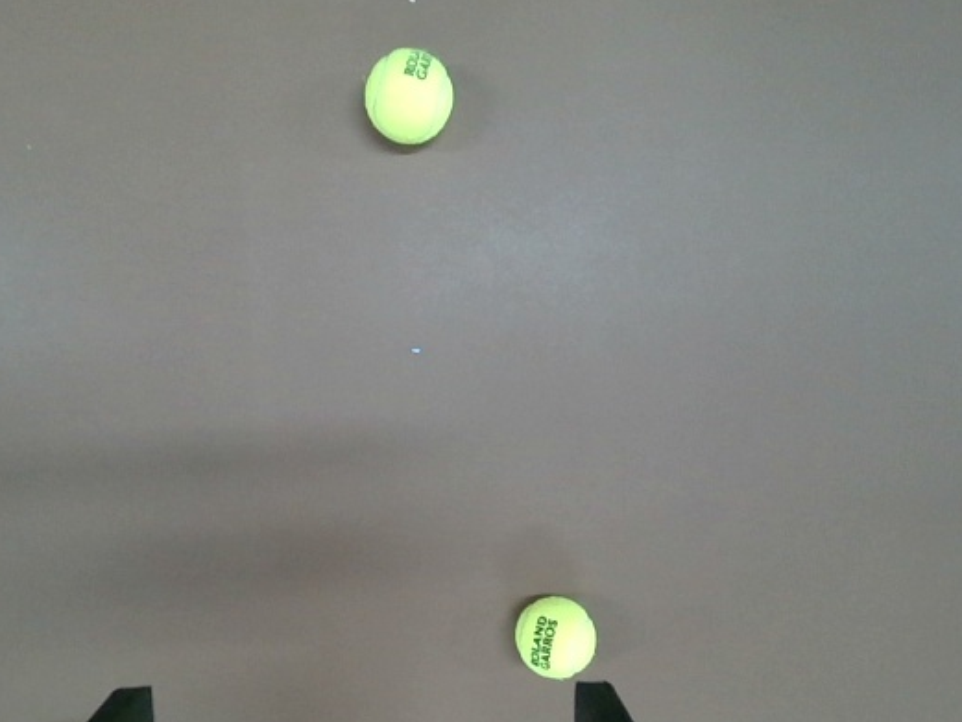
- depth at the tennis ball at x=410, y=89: 21.0 inches
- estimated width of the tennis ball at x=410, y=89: 2.6 inches
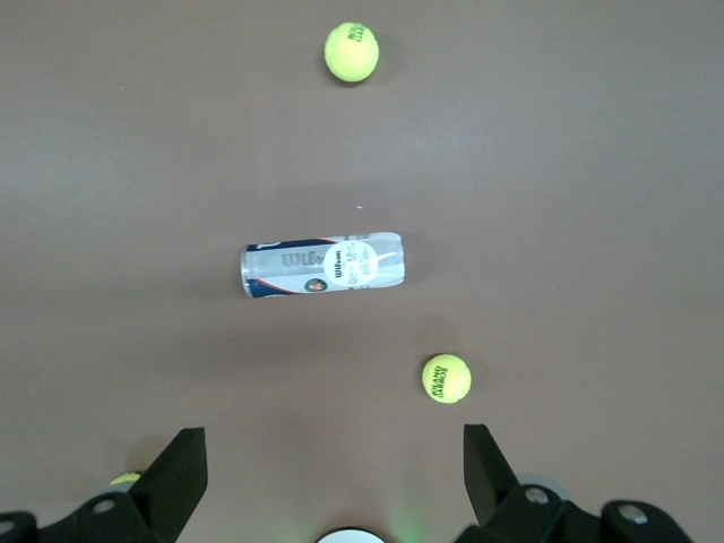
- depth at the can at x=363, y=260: 22.5 inches
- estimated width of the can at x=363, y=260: 2.8 inches
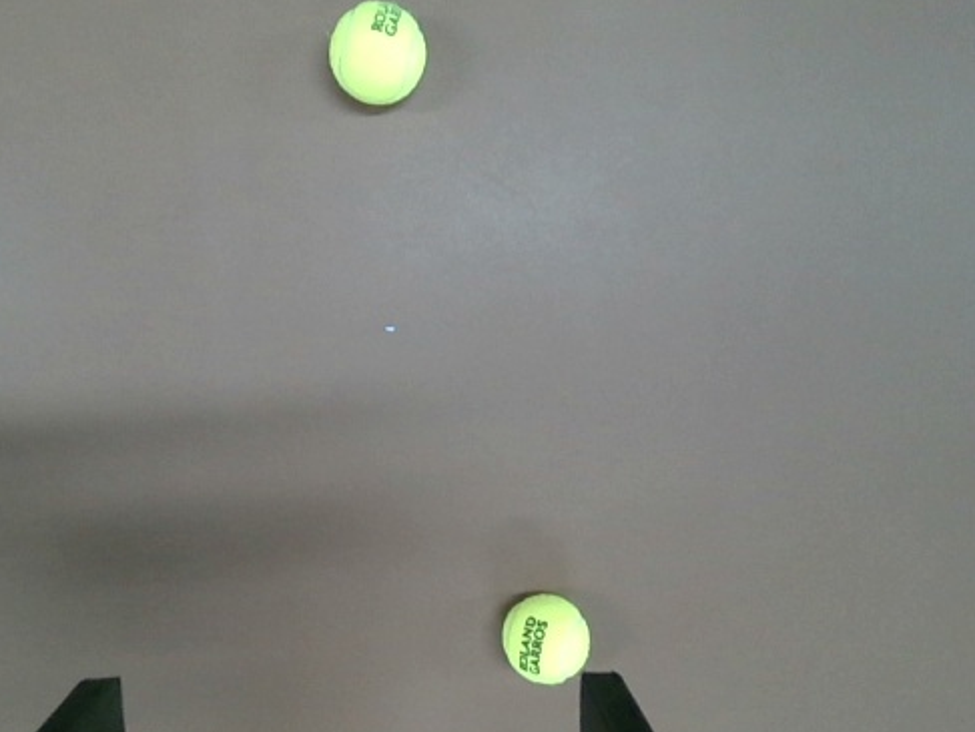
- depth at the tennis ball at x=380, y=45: 20.8 inches
